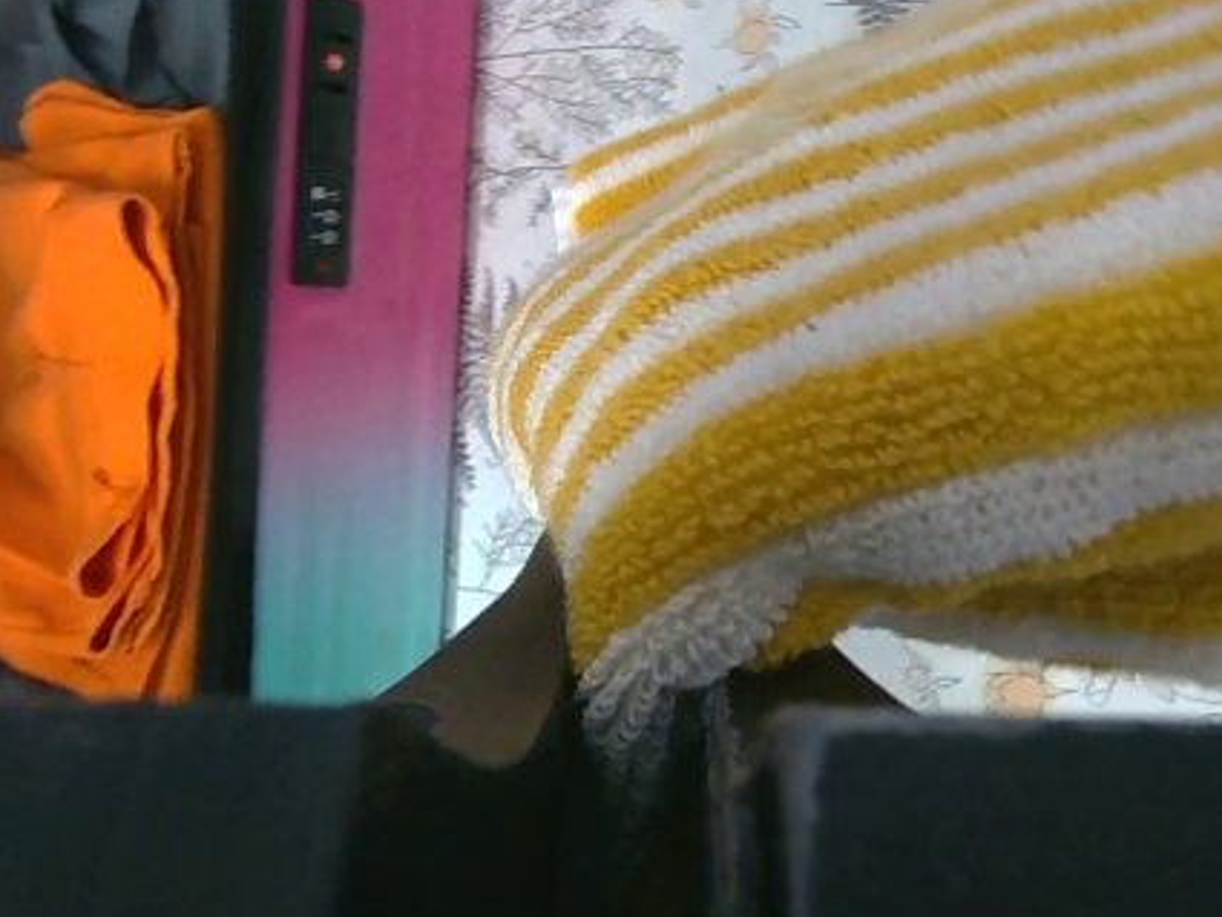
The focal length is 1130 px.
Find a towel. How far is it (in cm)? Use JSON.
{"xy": [1096, 320], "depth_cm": 8.2}
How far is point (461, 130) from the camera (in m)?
0.436
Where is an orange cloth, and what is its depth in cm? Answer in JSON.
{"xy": [56, 435], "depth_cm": 53.3}
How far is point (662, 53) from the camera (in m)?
0.394
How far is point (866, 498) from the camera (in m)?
0.083
